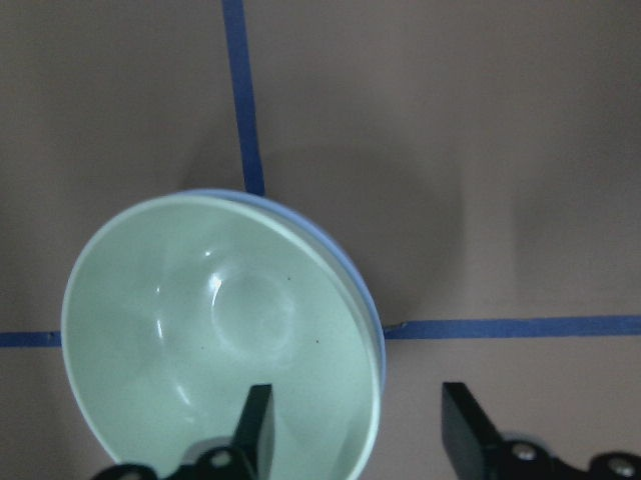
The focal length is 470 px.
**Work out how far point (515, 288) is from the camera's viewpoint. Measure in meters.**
That's 0.220 m.

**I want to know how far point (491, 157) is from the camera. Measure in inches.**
Close to 8.2 in.

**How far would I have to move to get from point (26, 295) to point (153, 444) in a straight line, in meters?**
0.129 m

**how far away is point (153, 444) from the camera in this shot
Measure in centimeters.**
About 21.5 cm.

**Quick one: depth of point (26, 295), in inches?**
I'd estimate 10.8 in.

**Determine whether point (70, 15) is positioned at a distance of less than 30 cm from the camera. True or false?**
true

